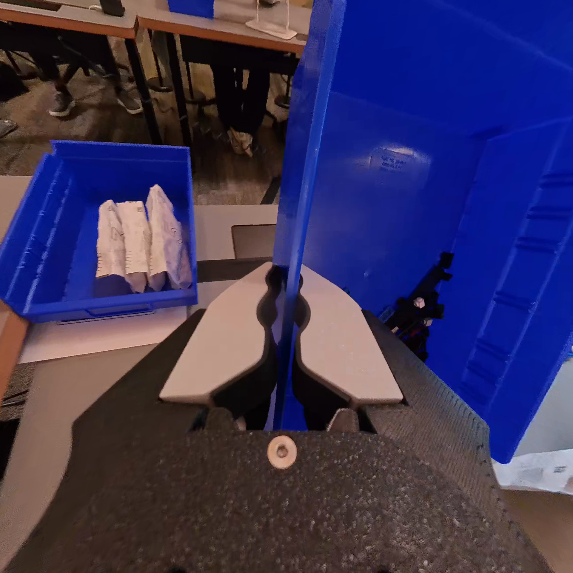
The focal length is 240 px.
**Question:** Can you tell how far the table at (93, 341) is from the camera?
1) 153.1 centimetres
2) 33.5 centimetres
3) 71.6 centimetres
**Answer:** 2

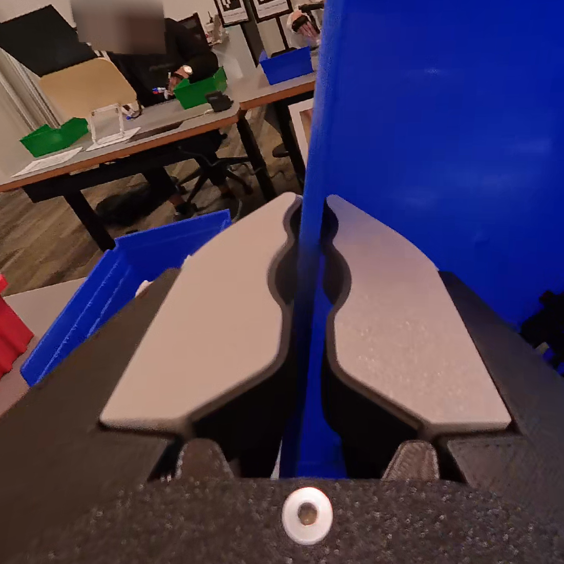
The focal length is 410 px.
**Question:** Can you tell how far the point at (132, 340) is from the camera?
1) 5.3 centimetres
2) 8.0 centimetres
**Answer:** 2

